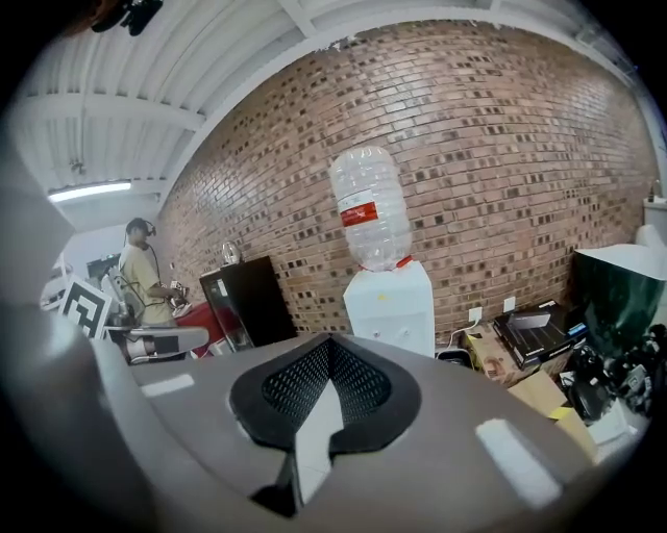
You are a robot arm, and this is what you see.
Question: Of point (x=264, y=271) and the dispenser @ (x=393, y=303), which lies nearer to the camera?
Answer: The dispenser @ (x=393, y=303), it seems.

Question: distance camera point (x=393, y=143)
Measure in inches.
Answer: About 26.6 in from the camera.

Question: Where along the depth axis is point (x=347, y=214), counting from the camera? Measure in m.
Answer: It's 0.518 m away.

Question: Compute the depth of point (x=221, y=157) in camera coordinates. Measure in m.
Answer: Approximately 1.085 m.

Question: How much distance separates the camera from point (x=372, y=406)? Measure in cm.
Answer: I'd estimate 6.1 cm.

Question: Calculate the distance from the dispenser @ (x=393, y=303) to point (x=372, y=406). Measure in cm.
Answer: That's roughly 46.2 cm.

